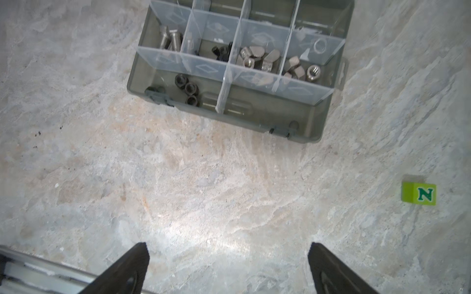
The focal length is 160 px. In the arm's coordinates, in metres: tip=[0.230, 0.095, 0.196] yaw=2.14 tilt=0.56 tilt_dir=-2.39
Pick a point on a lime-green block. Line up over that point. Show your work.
Lime-green block: pixel (419, 193)
Going straight down, the gripper lands at: (238, 200)
Gap right in the image ≈ 0.262 m
Gap up in the image ≈ 0.015 m
Image right, in the arm's axes = (cos(yaw), sin(yaw)) = (cos(2.14), sin(2.14)) = (-0.539, 0.842)
Image up, in the arm's axes = (-sin(yaw), cos(yaw)) = (-0.842, -0.539)
Move = gap right * image right + gap up * image up = 0.262 * (-0.539, 0.842) + 0.015 * (-0.842, -0.539) = (-0.154, 0.213) m
Goal = tip + move = (0.230, 0.095) + (-0.154, 0.213) = (0.076, 0.308) m
Length of the move = sqrt((-0.154)^2 + 0.213^2) = 0.263 m
Lined up to begin with (within 0.02 m)? 0.263 >= 0.02, so no
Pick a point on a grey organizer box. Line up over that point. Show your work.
Grey organizer box: pixel (262, 101)
Going straight down, the gripper lands at: (238, 200)
Gap right in the image ≈ 0.044 m
Gap up in the image ≈ 0.156 m
Image right, in the arm's axes = (cos(yaw), sin(yaw)) = (cos(2.14), sin(2.14)) = (-0.539, 0.842)
Image up, in the arm's axes = (-sin(yaw), cos(yaw)) = (-0.842, -0.539)
Move = gap right * image right + gap up * image up = 0.044 * (-0.539, 0.842) + 0.156 * (-0.842, -0.539) = (-0.155, -0.047) m
Goal = tip + move = (0.230, 0.095) + (-0.155, -0.047) = (0.075, 0.048) m
Length of the move = sqrt((-0.155)^2 + (-0.047)^2) = 0.162 m
Lined up to begin with (within 0.02 m)? 0.162 >= 0.02, so no
